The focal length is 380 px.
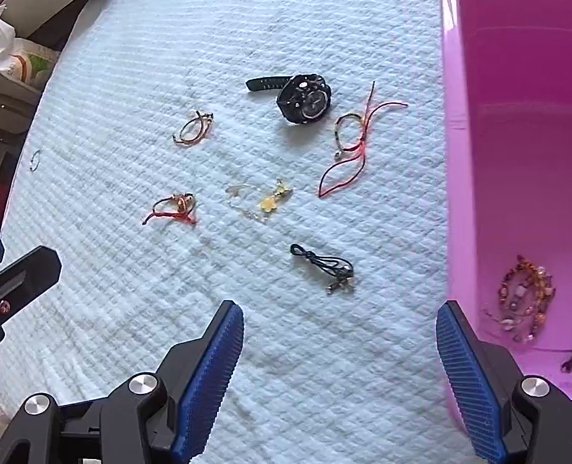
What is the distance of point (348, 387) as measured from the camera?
0.36 m

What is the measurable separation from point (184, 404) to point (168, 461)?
0.01 m

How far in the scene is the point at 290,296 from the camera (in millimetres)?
412

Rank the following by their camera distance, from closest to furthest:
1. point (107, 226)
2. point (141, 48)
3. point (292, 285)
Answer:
point (292, 285) → point (107, 226) → point (141, 48)

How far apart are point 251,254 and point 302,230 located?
69mm

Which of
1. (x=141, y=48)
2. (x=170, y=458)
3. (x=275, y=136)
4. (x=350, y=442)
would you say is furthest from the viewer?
(x=141, y=48)

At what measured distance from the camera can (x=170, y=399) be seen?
80 millimetres

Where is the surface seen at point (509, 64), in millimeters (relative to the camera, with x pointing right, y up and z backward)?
(221, 171, -310)

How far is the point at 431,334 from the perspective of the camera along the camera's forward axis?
34.1cm

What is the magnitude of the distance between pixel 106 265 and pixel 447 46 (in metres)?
0.54

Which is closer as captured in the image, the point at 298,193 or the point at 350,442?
the point at 350,442

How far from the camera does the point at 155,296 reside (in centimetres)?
48.6

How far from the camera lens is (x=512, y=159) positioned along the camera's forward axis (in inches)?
13.83

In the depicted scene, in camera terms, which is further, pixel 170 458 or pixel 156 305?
pixel 156 305

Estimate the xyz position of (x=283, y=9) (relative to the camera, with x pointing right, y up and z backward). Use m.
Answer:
(-0.014, 0.365, -0.552)

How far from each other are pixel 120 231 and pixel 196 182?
156 millimetres

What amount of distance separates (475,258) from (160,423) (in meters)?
0.17

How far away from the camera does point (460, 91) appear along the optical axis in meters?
0.21

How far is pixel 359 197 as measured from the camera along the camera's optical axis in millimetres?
413

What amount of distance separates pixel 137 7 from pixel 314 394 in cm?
91.0

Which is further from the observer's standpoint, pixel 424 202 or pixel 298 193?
pixel 298 193

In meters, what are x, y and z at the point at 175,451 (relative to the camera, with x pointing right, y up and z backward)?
(-0.024, -0.045, -0.067)

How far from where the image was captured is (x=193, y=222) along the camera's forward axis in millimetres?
492
